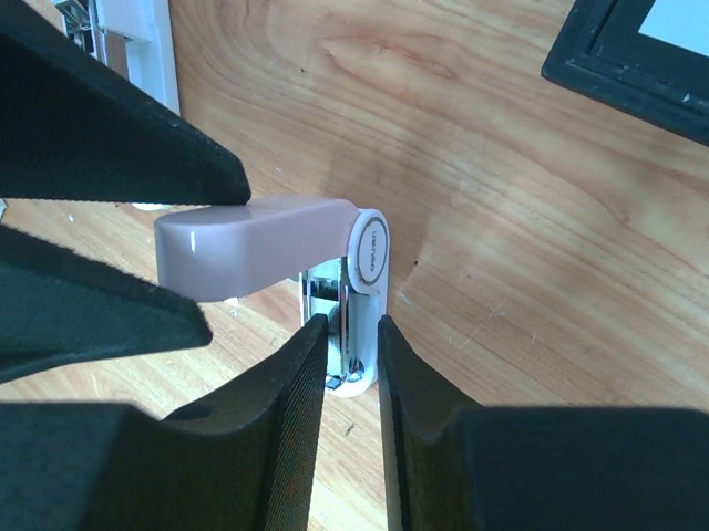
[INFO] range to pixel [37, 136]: 10.2 centimetres
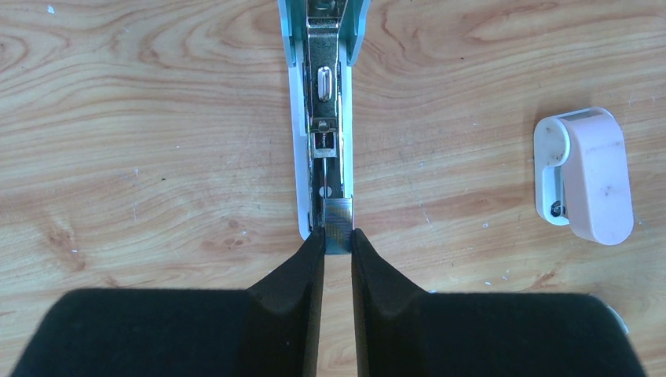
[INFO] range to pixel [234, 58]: 16.3 centimetres
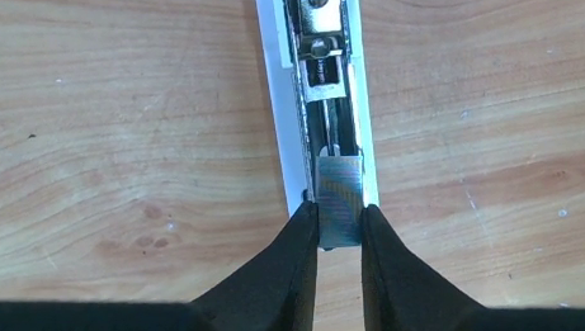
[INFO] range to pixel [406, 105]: 17.9 centimetres
